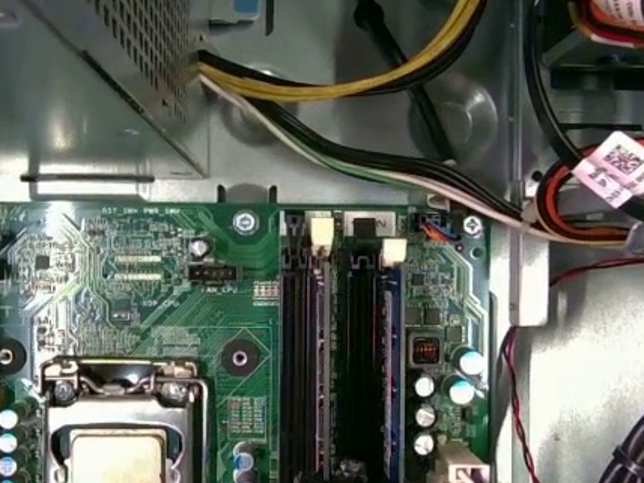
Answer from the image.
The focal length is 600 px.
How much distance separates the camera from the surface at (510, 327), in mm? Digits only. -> 205
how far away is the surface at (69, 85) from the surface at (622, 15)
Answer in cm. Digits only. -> 12.3
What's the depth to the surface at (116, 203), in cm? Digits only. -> 18.9
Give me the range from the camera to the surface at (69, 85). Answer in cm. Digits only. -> 8.9
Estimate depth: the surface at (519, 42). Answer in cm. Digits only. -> 20.3
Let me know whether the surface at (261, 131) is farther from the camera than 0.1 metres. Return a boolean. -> True
